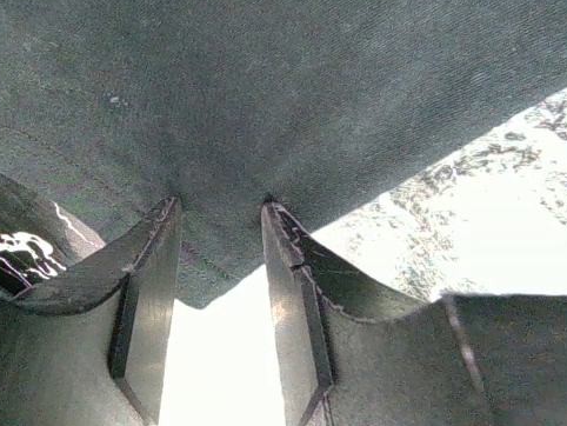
approach-axis distance from fingertips to the black cloth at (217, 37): 18 mm
